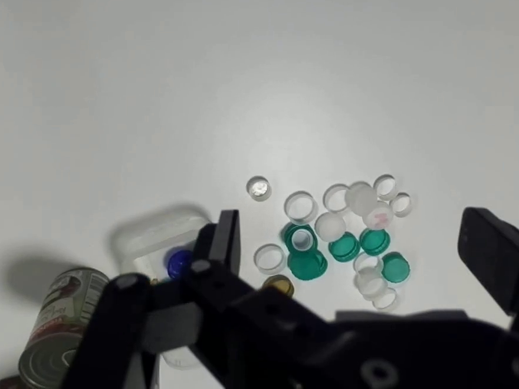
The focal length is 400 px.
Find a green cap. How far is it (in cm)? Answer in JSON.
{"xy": [375, 237], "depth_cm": 55.2}
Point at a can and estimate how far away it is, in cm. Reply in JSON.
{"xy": [74, 290], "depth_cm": 43.1}
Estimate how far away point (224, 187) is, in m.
0.473
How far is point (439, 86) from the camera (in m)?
0.493
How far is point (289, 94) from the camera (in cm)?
45.0
